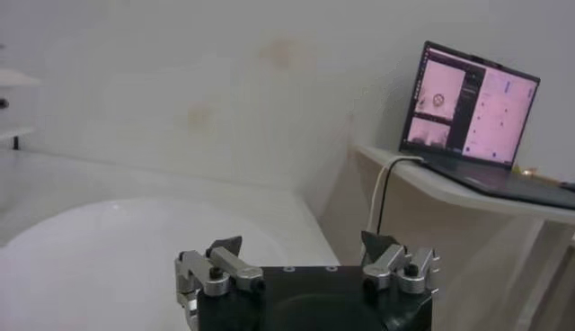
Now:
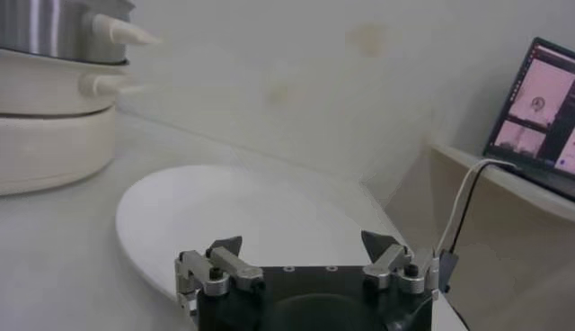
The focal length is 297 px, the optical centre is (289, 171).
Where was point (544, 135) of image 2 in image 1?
[448, 127]
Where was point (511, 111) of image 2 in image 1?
[417, 109]
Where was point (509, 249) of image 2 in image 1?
[441, 234]
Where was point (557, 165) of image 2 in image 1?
[464, 153]
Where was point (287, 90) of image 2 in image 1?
[205, 111]
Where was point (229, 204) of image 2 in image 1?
[139, 238]
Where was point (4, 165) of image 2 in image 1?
out of view
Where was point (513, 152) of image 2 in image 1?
[424, 145]
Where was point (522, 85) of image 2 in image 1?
[422, 84]
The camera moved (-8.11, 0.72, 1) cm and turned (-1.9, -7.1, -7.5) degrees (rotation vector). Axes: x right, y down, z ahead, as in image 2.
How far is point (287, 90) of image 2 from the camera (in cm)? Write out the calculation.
In image 1: (205, 111)
Lens distortion: small
Corrected for the turn = (205, 111) rotated by (1.9, 7.1, 7.5) degrees = (252, 94)
Disparity in x = 252 - 287 = -35 px
Pixels from centre = 252 - 289 = -37 px
Depth = (focal length * move right - pixels from centre * move ahead) / disparity = (297 * (-8.11) - (-37) * 1) / (-35) = (-2408.67 - (-37)) / (-35) = -2371.67 / (-35) = 67.8 cm
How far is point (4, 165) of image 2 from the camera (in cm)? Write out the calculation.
In image 1: out of view, so can't triangulate
Depth by eye: about 28.8 cm
